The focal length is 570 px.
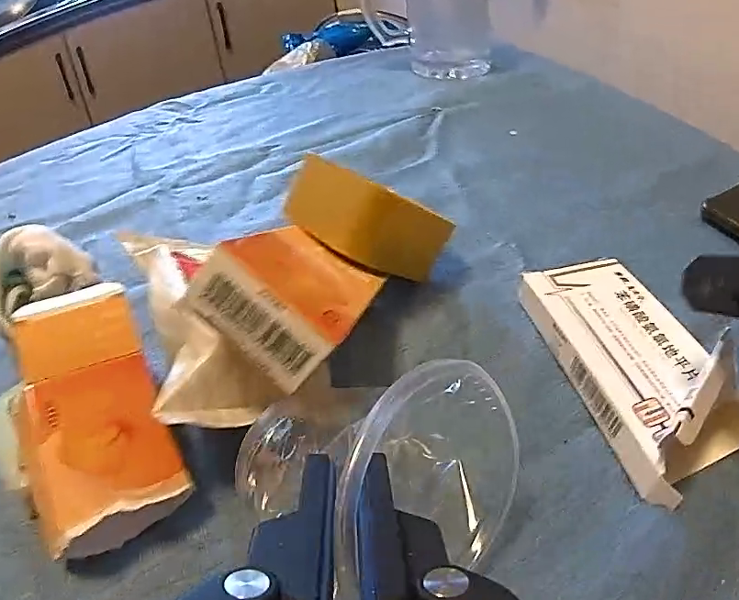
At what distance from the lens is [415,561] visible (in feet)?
0.283

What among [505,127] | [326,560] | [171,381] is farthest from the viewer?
[505,127]

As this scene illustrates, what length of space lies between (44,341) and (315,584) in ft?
0.464

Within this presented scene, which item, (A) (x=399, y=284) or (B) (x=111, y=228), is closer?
(A) (x=399, y=284)

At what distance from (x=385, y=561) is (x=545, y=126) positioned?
1.259 ft

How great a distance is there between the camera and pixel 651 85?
0.572 metres

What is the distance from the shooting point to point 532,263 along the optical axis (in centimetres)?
27.1

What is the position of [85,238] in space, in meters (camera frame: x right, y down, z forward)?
(-0.183, -0.042, 0.332)

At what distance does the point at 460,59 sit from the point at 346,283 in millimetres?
383

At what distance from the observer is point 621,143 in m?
0.375

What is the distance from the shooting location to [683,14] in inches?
18.93

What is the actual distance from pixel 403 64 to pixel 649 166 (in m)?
0.295

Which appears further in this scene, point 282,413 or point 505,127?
point 505,127

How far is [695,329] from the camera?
225mm

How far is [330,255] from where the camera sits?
224 mm

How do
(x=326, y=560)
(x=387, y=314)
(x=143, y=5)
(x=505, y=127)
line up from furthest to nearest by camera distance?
1. (x=143, y=5)
2. (x=505, y=127)
3. (x=387, y=314)
4. (x=326, y=560)

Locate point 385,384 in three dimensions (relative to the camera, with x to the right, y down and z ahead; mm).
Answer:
(6, 33, 217)

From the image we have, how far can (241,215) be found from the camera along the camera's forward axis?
33.0 centimetres

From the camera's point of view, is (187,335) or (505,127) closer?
(187,335)

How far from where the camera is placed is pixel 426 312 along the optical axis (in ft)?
0.820

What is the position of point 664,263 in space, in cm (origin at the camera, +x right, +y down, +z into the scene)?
(15.2, -2.0, 26.3)

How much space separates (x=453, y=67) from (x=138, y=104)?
3.540 feet
